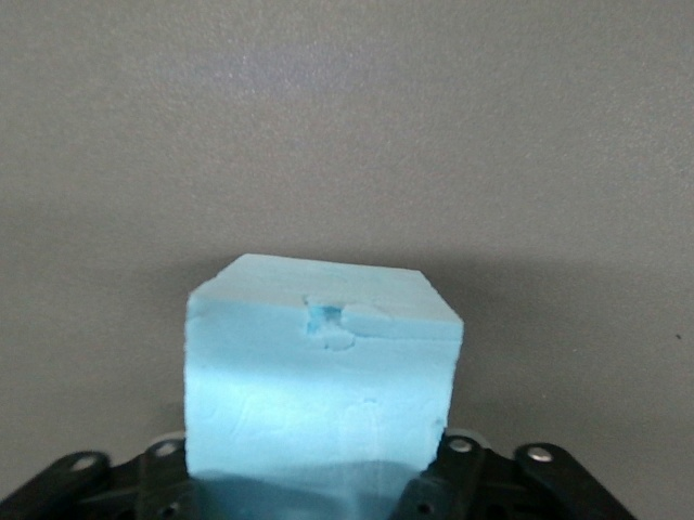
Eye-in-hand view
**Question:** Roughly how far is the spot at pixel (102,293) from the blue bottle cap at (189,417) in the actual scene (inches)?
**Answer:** No blue bottle cap in view, so I can't say.

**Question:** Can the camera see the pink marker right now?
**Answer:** No

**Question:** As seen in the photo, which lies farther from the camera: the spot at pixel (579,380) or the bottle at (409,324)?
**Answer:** No bottle in view, so I can't say.

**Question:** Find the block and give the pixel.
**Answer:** (320,368)

